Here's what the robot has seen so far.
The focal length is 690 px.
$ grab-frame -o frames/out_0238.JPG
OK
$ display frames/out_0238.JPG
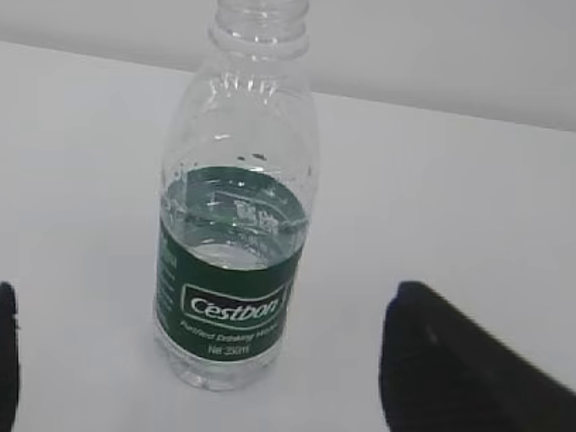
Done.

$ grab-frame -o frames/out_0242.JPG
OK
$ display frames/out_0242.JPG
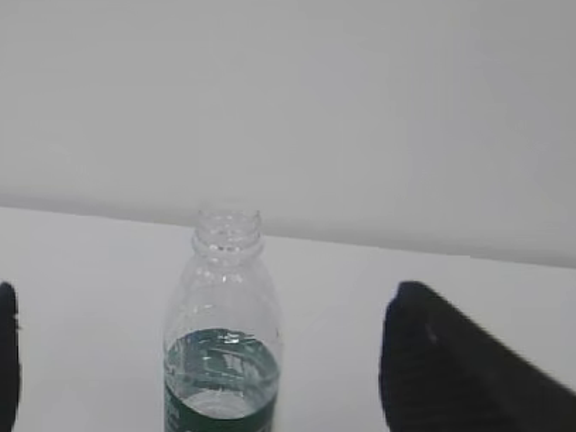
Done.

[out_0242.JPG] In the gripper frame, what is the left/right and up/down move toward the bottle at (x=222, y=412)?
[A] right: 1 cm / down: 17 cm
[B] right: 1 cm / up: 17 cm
[A] right: 1 cm / down: 17 cm
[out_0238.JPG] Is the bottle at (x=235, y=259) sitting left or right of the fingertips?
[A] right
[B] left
[A] right
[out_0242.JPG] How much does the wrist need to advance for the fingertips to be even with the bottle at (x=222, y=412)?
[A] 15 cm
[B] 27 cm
[A] 15 cm
